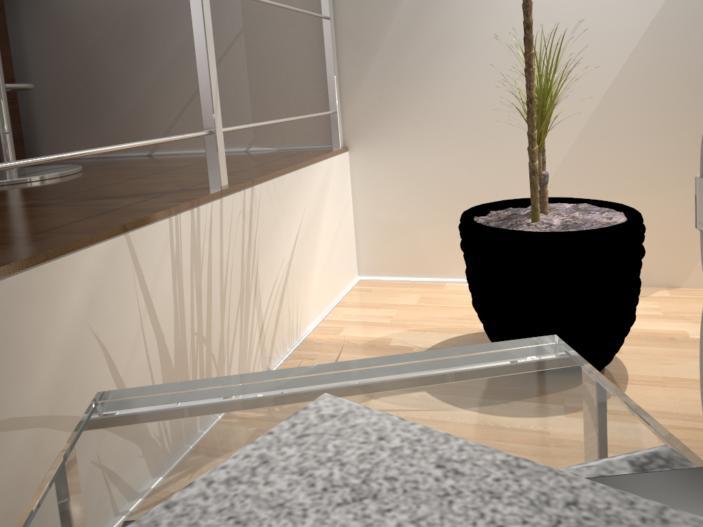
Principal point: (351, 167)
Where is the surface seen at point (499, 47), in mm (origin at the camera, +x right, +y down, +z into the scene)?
(440, -358, 1786)

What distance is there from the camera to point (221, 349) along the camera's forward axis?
1.19 metres

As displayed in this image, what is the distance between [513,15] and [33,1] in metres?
1.78

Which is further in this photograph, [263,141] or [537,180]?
[263,141]

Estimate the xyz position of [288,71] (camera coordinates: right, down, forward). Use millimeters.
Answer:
(-209, -321, 2005)

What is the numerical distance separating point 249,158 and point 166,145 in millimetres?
514

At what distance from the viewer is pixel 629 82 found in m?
1.69

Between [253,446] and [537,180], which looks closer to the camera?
[253,446]

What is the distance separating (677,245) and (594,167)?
0.31 m

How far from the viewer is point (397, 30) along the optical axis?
187 cm

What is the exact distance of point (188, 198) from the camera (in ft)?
3.74

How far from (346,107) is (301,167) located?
1.38ft

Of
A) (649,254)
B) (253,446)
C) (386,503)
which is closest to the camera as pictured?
(386,503)

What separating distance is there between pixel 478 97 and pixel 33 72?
1705mm

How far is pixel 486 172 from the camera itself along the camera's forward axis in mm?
1850

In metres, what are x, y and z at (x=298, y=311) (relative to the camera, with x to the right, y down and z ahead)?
(-0.14, 0.37, 1.56)

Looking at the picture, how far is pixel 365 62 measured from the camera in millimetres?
1919

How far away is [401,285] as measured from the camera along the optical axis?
193cm

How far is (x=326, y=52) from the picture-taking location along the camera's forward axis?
1922 mm

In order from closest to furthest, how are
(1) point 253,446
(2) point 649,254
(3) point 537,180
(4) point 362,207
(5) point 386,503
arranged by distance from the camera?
(5) point 386,503 → (1) point 253,446 → (3) point 537,180 → (2) point 649,254 → (4) point 362,207

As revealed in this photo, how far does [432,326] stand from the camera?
1582mm

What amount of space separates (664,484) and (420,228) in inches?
68.2

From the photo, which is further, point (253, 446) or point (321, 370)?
point (321, 370)
